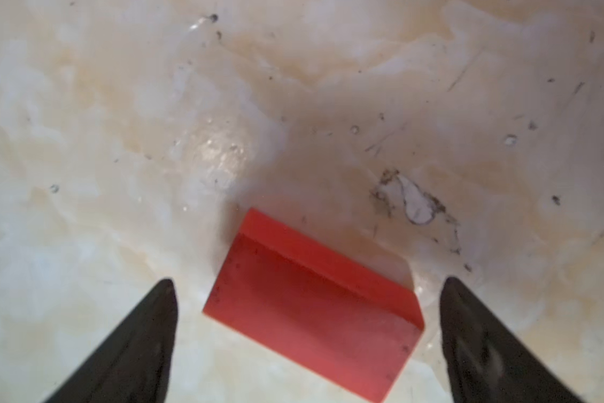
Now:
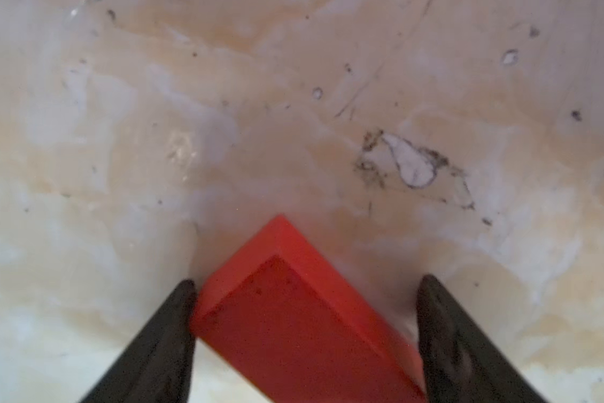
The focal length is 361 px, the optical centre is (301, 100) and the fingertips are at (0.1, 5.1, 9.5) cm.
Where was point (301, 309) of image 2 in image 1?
[305, 287]
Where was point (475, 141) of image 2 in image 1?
[470, 199]
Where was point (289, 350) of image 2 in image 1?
[289, 323]
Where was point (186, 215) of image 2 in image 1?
[232, 197]
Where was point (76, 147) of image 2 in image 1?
[166, 123]
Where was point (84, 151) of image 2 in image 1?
[171, 128]
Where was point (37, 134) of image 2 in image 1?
[141, 106]
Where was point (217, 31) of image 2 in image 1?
[291, 65]
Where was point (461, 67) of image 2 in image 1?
[470, 137]
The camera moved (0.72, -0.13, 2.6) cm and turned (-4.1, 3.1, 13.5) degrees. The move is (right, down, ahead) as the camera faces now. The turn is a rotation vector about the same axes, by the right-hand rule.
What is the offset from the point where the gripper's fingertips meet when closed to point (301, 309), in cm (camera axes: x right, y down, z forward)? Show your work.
Same point in image 1: (305, 287)
Lens distortion: small
Without the rotation = (305, 287) rotated by (4.1, -3.1, -13.5) degrees = (325, 252)
Disparity in y = 252 - 309 = -57 px
Pixels from centre = 252 - 100 = 152 px
Depth = (focal length * move down - pixels from centre * move ahead) / disparity = (361 * (-0.13) - 152 * 2.6) / (-57) = (-46.93 - 395.2) / (-57) = -442.13 / (-57) = 7.8 cm
Right of the camera: about 0.0 cm
Down from the camera: about 4.2 cm
From the fingertips = (right, down, depth) - fingertips = (0.0, 4.2, 7.8) - (0.1, 5.1, 9.5) = (-0.1, -0.9, -1.7) cm
Between the fingers? maybe
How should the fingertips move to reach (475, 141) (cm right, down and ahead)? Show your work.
Same point in image 1: (470, 199)
Lens distortion: small, but non-square pixels can throw off triangulation
Depth by eye: about 8.9 cm
Right of the camera = (x - centre x) * depth / focal length = (475 - 301) * 8.9 / 361 = 4.3 cm
Down from the camera = (y - centre y) * depth / focal length = (141 - 100) * 8.9 / 361 = 1.0 cm
From the fingertips = (right, down, depth) - fingertips = (4.3, 1.0, 8.9) - (0.1, 5.1, 9.5) = (4.2, -4.1, -0.6) cm
Between the fingers? no
